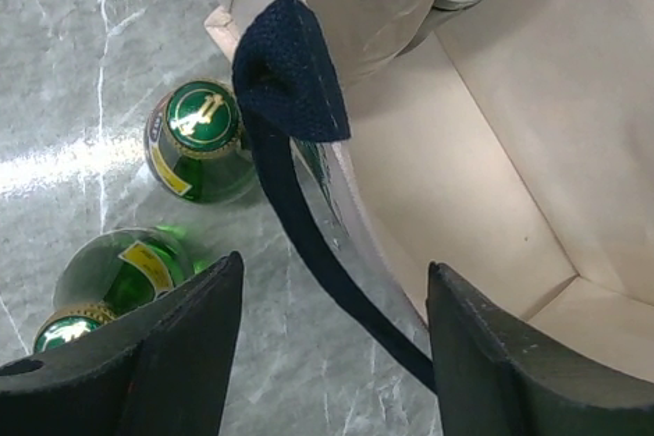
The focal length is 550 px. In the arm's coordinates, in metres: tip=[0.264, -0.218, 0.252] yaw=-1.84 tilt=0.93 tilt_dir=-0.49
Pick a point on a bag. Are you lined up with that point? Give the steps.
Bag: at (587, 146)
Going straight down, the gripper lands at: (252, 236)
Error right in the picture: about 0.207 m
Error up in the picture: about 0.061 m
Picture right, in the arm's axes = (cos(yaw), sin(yaw)) = (cos(-1.84), sin(-1.84)) = (-0.266, -0.964)
Picture up, in the arm's axes = (-sin(yaw), cos(yaw)) = (0.964, -0.266)
Move = error right * picture right + error up * picture up = 0.207 * (-0.266, -0.964) + 0.061 * (0.964, -0.266) = (0.004, -0.216) m
New position = tip + move = (0.264, -0.218) + (0.004, -0.216) = (0.268, -0.434) m
Length of the move = sqrt(0.004^2 + (-0.216)^2) = 0.216 m
Lined up (within 0.02 m)? 0.216 >= 0.02, so no
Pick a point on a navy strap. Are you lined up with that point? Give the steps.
Navy strap: at (288, 91)
Going straight down, the gripper lands at: (252, 236)
Error right in the picture: about -0.014 m (measured in the arm's xy plane; from this camera angle, the point appears right of the landing spot)
Error up in the picture: about 0.047 m
Picture right, in the arm's axes = (cos(yaw), sin(yaw)) = (cos(-1.84), sin(-1.84)) = (-0.266, -0.964)
Picture up, in the arm's axes = (-sin(yaw), cos(yaw)) = (0.964, -0.266)
Move = error right * picture right + error up * picture up = -0.014 * (-0.266, -0.964) + 0.047 * (0.964, -0.266) = (0.049, 0.001) m
New position = tip + move = (0.264, -0.218) + (0.049, 0.001) = (0.313, -0.217) m
Length of the move = sqrt(0.049^2 + 0.001^2) = 0.049 m
Lined up (within 0.02 m)? 0.049 >= 0.02, so no
